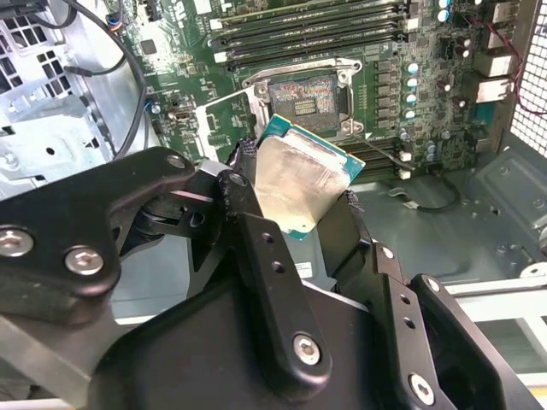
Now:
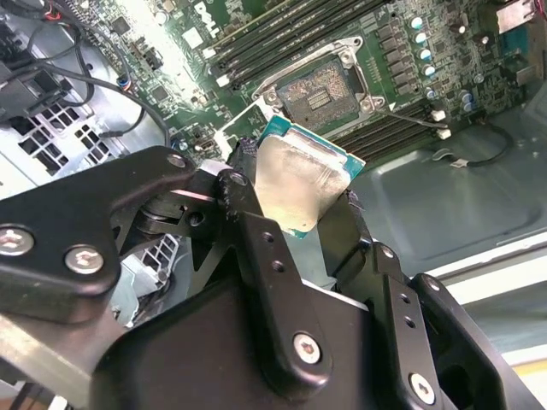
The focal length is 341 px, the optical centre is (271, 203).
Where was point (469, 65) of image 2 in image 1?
[442, 121]
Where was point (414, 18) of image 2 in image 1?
[412, 63]
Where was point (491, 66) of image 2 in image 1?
[458, 127]
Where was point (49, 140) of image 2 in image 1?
[5, 53]
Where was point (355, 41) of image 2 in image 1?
[355, 65]
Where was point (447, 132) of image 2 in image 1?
[407, 174]
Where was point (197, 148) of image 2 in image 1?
[170, 115]
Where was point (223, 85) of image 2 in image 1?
[219, 62]
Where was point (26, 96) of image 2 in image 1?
out of view
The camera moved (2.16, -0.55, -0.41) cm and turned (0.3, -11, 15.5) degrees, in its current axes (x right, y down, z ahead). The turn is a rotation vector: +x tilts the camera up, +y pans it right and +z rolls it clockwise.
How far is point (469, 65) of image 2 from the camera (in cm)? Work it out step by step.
Match in image 1: (442, 121)
Lens distortion: small
Corrected for the turn = (442, 121) rotated by (-0.3, 11, -15.5) degrees = (499, 56)
Shift in x = 499 − 469 = 30 px
Pixels from centre = 499 − 271 = 228 px
Depth = (focal length × move right − pixels from centre × move ahead) ÷ shift = (341 × 2.16 − 228 × (-0.41)) ÷ 30 = (736.56 − (-93.48)) ÷ 30 = 830.04 ÷ 30 = 27.7 cm
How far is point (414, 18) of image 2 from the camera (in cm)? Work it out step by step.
Match in image 1: (412, 63)
Lens distortion: small
Corrected for the turn = (412, 63) rotated by (-0.3, 11, -15.5) degrees = (446, 7)
Shift in x = 446 − 414 = 32 px
Pixels from centre = 446 − 271 = 175 px
Depth = (focal length × move right − pixels from centre × move ahead) ÷ shift = (341 × 2.16 − 175 × (-0.41)) ÷ 32 = (736.56 − (-71.75)) ÷ 32 = 808.31 ÷ 32 = 25.3 cm
